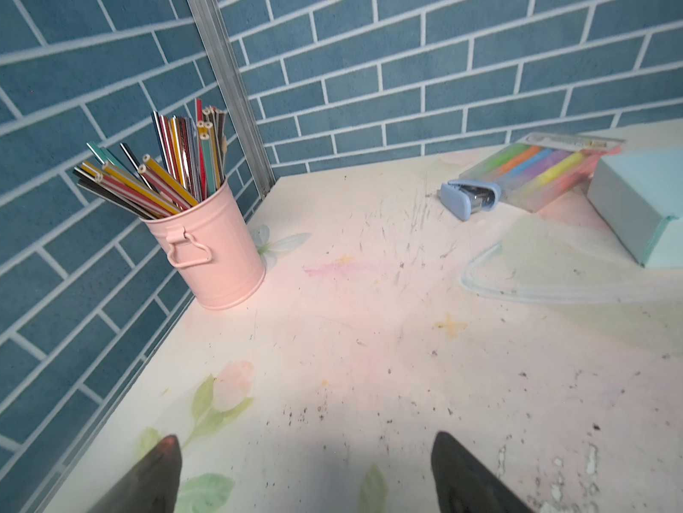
Q1. What distance is the small blue stapler seen at column 469, row 198 from the robot's fingertips? [cm] Return JSON.
A1. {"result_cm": 32.2}

Q2. how far left-right is the pink bucket seen at column 216, row 253 relative to the hand
[cm] Return JSON. Positive means right.
A2. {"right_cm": -8.8}

Q3. How far ahead of your fingertips is the pink bucket seen at column 216, row 253, counting only the way the gripper faces? [cm] Return JSON.
A3. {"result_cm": 21.8}

